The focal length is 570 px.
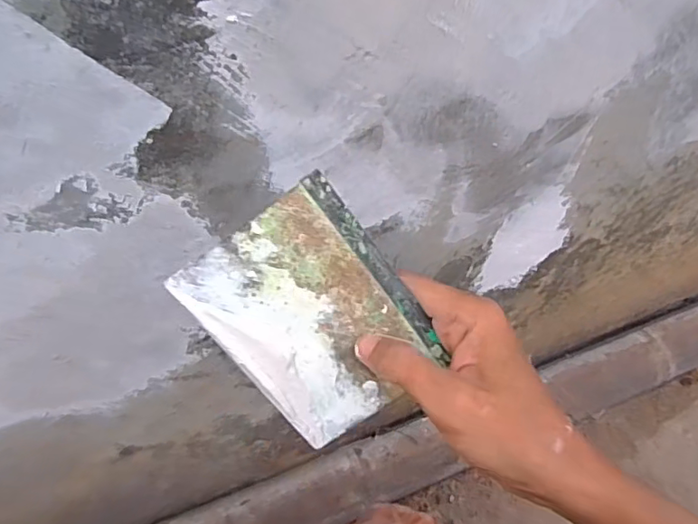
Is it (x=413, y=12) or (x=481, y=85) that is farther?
(x=481, y=85)

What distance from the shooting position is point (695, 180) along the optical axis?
0.53 m

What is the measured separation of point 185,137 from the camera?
269mm

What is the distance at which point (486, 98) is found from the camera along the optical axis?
1.077 feet

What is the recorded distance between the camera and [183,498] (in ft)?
2.14

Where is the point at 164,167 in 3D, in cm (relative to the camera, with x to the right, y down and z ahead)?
(-9.0, -4.6, 27.7)

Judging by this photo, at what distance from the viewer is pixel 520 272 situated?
1.746ft

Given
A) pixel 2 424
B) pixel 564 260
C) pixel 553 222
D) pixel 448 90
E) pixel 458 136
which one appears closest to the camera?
pixel 448 90

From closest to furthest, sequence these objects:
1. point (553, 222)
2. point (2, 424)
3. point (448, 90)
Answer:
point (448, 90) < point (2, 424) < point (553, 222)

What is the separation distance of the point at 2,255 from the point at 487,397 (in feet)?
0.78

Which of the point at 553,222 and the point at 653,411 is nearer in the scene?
the point at 553,222

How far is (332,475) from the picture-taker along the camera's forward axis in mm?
681

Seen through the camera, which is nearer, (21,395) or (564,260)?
(21,395)

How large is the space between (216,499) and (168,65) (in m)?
0.58

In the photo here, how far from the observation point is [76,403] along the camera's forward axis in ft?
1.33

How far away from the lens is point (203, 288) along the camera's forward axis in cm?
26.6

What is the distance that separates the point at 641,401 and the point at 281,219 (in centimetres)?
76.3

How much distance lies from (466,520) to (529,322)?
28.4 cm

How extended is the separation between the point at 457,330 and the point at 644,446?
67.5cm

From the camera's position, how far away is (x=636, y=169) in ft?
1.53

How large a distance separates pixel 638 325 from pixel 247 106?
29.08 inches

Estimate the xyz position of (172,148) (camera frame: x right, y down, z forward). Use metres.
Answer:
(-0.084, -0.054, 0.271)

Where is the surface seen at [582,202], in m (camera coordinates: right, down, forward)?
(0.195, -0.050, 0.475)
